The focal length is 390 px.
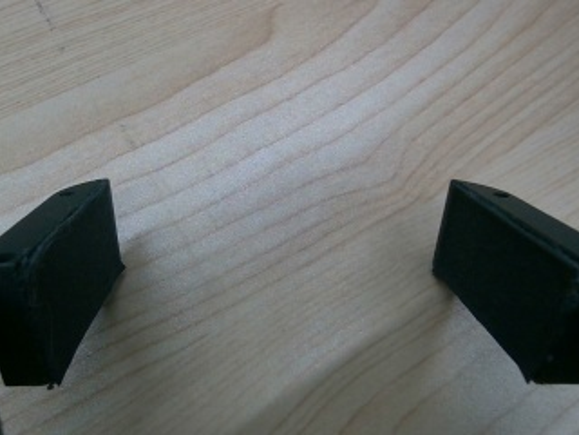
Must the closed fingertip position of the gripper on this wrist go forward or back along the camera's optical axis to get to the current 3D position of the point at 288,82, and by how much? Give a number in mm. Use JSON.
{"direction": "forward", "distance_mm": 28}

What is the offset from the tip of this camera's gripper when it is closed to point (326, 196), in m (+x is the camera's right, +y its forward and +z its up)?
(0.016, 0.013, 0.002)

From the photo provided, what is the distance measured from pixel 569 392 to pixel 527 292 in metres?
0.042

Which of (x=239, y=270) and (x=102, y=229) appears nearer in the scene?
(x=102, y=229)

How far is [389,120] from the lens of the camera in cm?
13.4

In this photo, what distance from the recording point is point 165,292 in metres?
0.105

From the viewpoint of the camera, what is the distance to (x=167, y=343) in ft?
0.330

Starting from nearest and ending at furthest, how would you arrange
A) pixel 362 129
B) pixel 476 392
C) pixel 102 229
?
pixel 102 229, pixel 476 392, pixel 362 129

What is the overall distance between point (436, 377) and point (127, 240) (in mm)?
92

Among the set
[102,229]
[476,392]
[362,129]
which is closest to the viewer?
[102,229]

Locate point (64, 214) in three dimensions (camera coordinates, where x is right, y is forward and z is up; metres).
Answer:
(-0.043, 0.072, 0.001)

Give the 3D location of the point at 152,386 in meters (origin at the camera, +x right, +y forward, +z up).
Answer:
(-0.035, 0.096, -0.043)

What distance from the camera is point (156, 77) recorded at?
130 millimetres

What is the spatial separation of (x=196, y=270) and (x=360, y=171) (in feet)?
0.194

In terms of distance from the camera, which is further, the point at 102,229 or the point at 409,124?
the point at 409,124

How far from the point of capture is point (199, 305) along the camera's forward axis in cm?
10.5

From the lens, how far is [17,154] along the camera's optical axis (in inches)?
4.40

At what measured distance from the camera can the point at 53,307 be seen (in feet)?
0.212

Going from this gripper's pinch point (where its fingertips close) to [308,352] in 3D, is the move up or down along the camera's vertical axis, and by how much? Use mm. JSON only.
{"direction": "down", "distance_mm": 40}

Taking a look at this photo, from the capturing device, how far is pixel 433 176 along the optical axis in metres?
0.128

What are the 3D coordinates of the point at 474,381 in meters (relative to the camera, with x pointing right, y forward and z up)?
(0.048, 0.107, -0.043)

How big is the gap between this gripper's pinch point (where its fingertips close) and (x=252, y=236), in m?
0.013

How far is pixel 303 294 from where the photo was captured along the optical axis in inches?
4.31

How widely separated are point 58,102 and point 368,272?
11.0 centimetres

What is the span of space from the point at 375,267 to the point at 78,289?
7.8cm

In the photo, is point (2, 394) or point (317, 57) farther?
point (317, 57)
